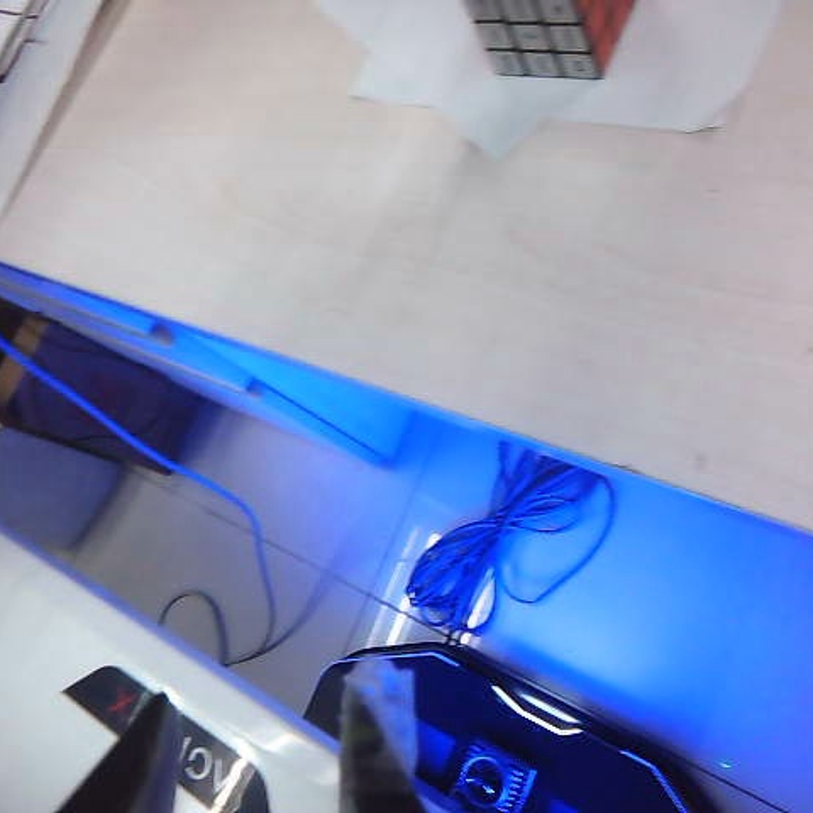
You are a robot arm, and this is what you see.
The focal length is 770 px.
Forward gap along the approach axis between gripper tips and the cube near (532, 38)? Tell me briefly.
About 339 mm, forward only.

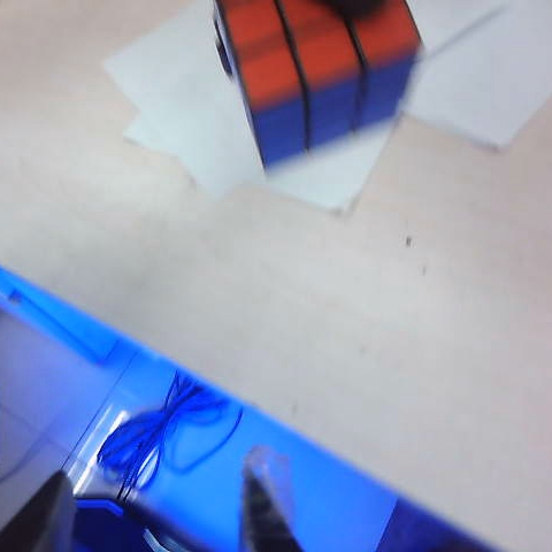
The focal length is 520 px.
Forward gap along the approach axis between gripper tips and the cube near (323, 75)? Tell me briefly.
About 122 mm, forward only.

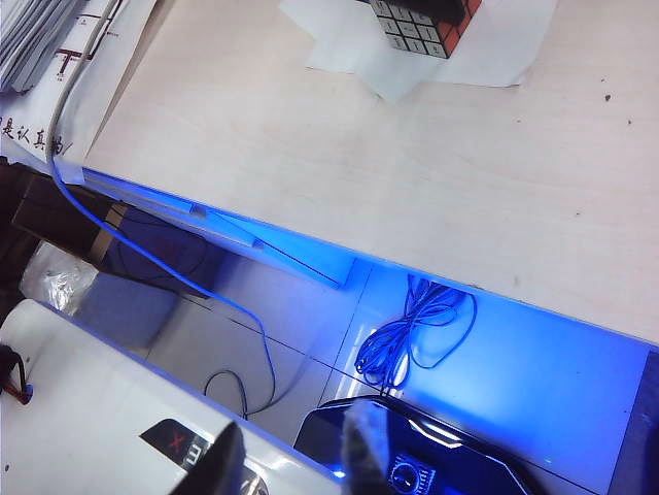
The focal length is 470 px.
Forward gap along the approach axis between gripper tips and the cube near (410, 31)? Tell me briefly.
About 344 mm, forward only.

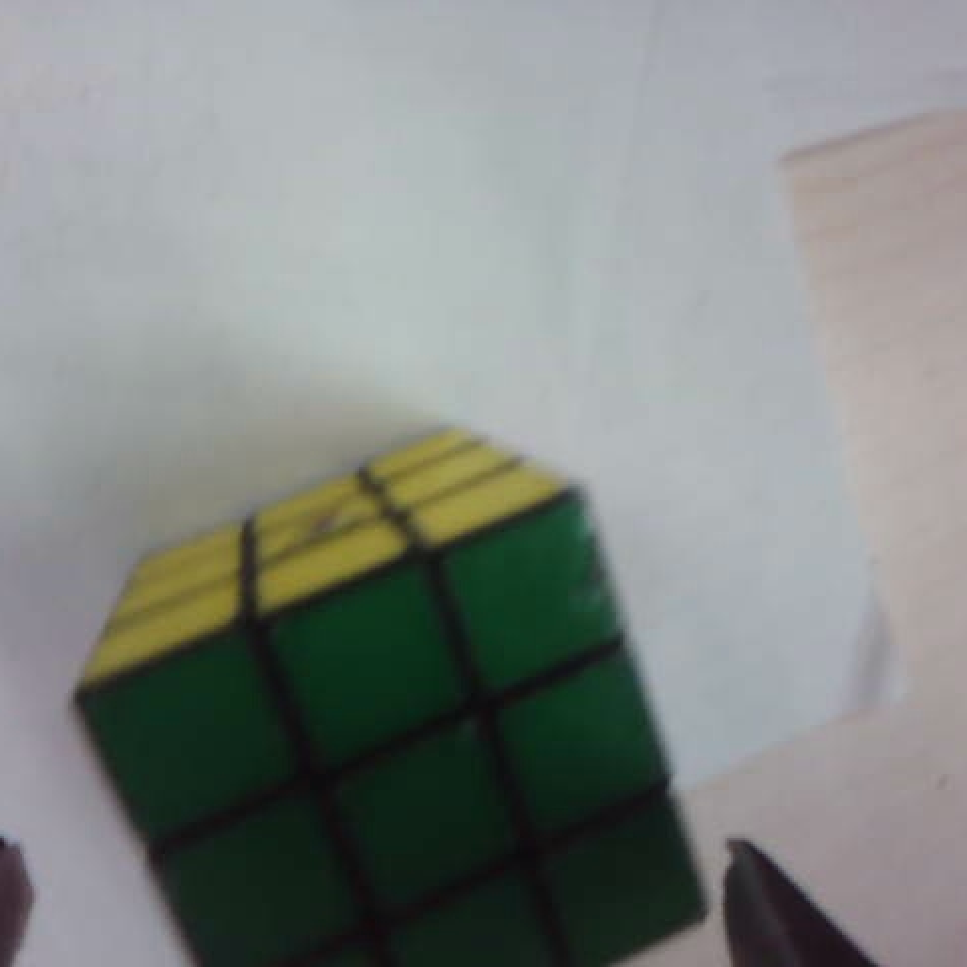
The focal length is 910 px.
Forward gap along the approach axis between gripper tips and the cube near (365, 706)? Tell me briefly.
About 8 mm, forward only.

